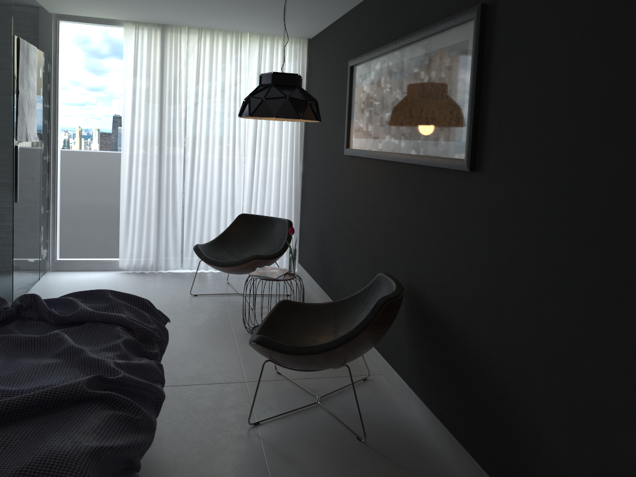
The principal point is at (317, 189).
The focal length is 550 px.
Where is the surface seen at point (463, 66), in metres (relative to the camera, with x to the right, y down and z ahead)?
(0.67, -0.57, 2.55)

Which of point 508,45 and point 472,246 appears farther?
point 472,246

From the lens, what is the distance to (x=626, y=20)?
1.62 metres

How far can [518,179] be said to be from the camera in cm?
212

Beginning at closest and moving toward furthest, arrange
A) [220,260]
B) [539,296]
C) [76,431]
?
[76,431] < [539,296] < [220,260]

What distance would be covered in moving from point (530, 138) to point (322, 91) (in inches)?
129

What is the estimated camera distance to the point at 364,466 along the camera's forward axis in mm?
2448

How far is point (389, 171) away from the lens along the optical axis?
343 centimetres

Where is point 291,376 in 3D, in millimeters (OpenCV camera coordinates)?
(-160, 1136, 3329)

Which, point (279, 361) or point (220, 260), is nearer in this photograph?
point (279, 361)

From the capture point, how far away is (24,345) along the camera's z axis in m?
2.23

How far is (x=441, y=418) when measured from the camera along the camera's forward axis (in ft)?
8.77

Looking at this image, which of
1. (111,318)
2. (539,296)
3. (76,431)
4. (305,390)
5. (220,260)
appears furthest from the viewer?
(220,260)

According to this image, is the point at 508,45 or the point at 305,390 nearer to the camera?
the point at 508,45

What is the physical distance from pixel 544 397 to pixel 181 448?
63.1 inches

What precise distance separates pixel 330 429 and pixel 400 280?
92cm

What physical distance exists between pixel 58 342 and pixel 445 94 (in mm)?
2068

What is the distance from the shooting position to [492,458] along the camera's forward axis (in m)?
2.24

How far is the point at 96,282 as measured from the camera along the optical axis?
16.9 feet

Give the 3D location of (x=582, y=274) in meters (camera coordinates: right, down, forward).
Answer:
(0.85, 0.27, 1.77)

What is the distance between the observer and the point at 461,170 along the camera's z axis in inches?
101

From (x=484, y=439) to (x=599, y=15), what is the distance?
1.70 metres

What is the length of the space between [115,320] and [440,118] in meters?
1.80
